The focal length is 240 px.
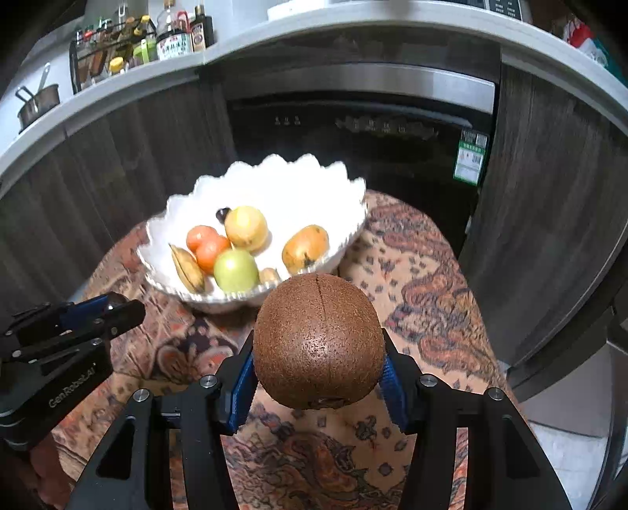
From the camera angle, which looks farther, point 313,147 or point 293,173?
point 313,147

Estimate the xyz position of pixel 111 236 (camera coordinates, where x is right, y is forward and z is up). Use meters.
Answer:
(-0.487, 0.415, 0.079)

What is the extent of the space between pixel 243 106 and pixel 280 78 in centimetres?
14.0

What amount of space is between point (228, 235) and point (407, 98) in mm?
340

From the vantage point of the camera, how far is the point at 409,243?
0.29 m

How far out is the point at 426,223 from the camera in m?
0.32

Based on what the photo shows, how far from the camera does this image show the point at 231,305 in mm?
197

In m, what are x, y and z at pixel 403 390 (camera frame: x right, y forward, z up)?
(0.029, 0.071, -0.040)

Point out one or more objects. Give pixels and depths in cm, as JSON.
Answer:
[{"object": "rough brown round fruit", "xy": [318, 341], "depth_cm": 8.1}]

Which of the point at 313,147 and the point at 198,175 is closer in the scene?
the point at 313,147

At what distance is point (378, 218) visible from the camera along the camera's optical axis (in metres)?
0.34

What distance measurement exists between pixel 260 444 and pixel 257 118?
1.969 feet

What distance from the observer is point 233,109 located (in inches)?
19.27

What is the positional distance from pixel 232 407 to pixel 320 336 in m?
0.04

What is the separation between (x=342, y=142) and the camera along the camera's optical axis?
1.368 ft

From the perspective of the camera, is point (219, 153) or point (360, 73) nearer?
point (360, 73)

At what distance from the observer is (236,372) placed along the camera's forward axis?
0.08 m

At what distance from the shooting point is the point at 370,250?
0.954 feet
